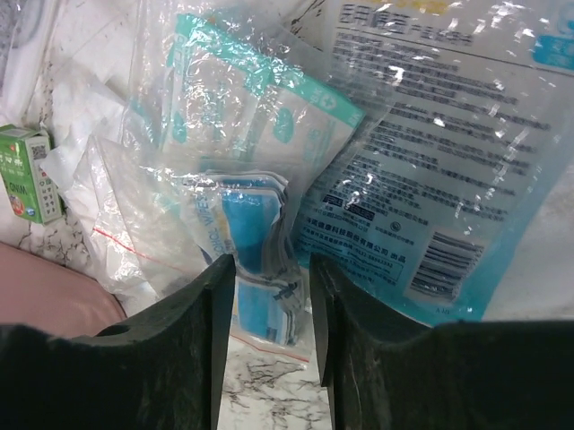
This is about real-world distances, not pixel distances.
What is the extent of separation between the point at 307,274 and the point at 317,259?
0.024 meters

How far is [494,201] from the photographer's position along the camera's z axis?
11.4 centimetres

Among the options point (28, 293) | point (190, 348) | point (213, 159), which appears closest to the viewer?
point (190, 348)

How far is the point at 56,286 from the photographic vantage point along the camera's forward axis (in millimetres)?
244

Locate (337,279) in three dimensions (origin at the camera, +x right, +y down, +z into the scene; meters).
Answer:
(0.015, 0.020, 0.109)

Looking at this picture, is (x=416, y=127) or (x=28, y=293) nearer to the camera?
(x=416, y=127)

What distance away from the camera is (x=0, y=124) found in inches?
9.54

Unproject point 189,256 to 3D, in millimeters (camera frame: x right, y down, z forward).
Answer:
(-50, 20, 178)

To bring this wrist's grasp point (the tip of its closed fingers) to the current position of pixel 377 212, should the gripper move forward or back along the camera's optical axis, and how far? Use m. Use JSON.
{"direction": "back", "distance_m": 0.021}

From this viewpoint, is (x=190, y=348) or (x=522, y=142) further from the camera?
(x=522, y=142)

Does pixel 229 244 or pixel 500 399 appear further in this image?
pixel 229 244

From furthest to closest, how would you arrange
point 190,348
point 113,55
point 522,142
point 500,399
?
point 113,55 → point 522,142 → point 190,348 → point 500,399

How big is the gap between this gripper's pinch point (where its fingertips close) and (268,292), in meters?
0.016

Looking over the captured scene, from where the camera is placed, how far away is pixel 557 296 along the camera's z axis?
12.4cm

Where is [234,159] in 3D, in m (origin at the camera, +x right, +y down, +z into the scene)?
(-0.020, -0.021, 0.128)

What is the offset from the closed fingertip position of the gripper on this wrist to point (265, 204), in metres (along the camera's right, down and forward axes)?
(-0.001, -0.022, -0.025)

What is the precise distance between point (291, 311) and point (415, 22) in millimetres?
122

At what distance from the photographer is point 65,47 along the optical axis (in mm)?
190

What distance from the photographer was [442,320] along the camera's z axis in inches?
5.29

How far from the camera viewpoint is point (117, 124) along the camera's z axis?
190 mm

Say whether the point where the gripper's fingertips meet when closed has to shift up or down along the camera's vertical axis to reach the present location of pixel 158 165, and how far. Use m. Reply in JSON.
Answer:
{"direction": "up", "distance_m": 0.040}

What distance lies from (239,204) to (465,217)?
0.078 m

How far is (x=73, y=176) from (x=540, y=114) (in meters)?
0.226

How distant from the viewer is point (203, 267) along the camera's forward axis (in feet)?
0.587

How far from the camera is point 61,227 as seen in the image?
253 mm

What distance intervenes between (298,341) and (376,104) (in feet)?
0.416

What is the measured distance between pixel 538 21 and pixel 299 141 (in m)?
0.075
